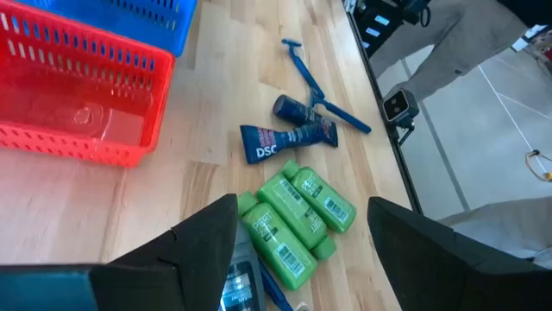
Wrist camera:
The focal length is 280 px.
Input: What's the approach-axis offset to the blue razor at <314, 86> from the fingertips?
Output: 29.5 cm.
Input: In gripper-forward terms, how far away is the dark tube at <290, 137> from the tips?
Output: 19.5 cm.
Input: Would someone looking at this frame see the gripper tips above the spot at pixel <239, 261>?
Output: Yes.
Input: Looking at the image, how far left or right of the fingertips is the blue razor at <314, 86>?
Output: 3.8 cm to the right.
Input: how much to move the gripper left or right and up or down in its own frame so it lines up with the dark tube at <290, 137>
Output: 0.2 cm to the right, 2.7 cm down.
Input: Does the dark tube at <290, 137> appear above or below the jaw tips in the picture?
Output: Above.
